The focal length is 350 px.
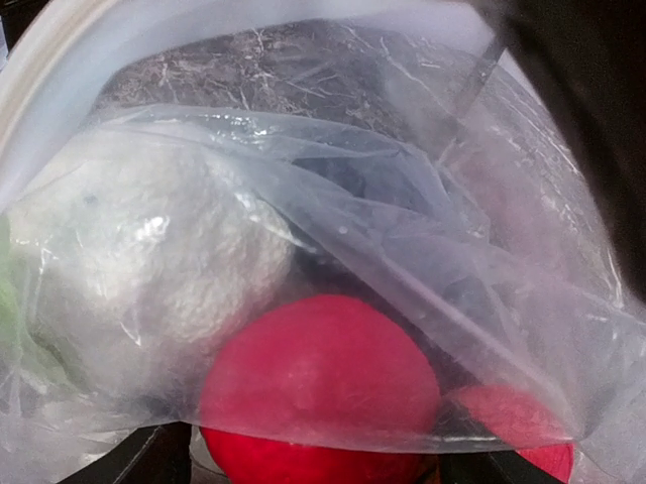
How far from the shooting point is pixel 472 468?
66mm

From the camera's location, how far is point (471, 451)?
0.069 meters

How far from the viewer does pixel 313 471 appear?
7.1 centimetres

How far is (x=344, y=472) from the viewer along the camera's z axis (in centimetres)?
7.2

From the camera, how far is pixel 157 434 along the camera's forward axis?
70 mm

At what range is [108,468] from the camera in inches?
2.09

